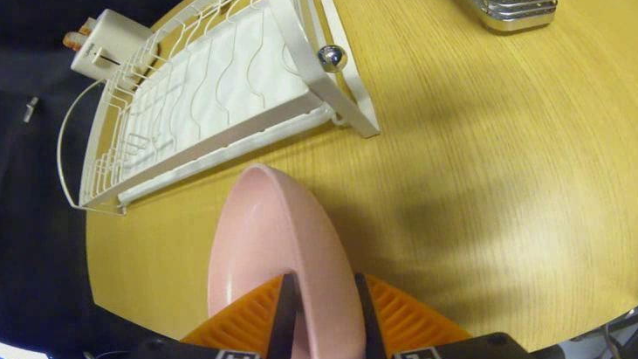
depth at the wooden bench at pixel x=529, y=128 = 14.2 cm
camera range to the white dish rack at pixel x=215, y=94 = 29.1 cm
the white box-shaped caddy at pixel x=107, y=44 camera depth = 34.1 cm
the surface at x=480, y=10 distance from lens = 15.3 cm
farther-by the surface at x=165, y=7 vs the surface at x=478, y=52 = 37.7 cm
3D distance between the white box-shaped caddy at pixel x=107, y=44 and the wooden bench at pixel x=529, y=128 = 59.1 cm
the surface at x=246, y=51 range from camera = 28.5 cm
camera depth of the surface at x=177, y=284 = 26.0 cm
